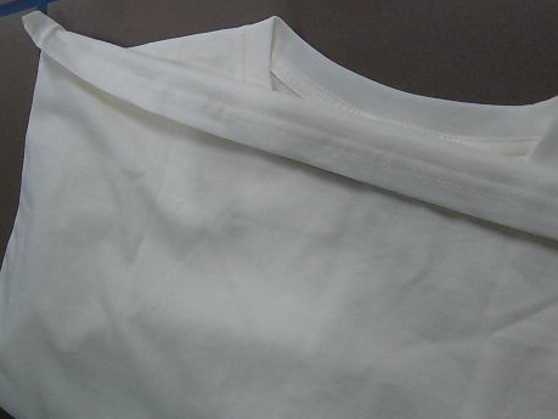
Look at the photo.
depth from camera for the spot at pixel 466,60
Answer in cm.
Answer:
I'd say 30.1cm.
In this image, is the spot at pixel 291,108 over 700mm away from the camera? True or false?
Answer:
false
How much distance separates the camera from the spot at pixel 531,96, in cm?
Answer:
Maybe 28.9cm.
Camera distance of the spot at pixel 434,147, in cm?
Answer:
I'd say 30.6cm.
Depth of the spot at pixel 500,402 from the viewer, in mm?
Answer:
Looks like 295mm.
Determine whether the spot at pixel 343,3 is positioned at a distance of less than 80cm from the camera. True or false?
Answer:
true
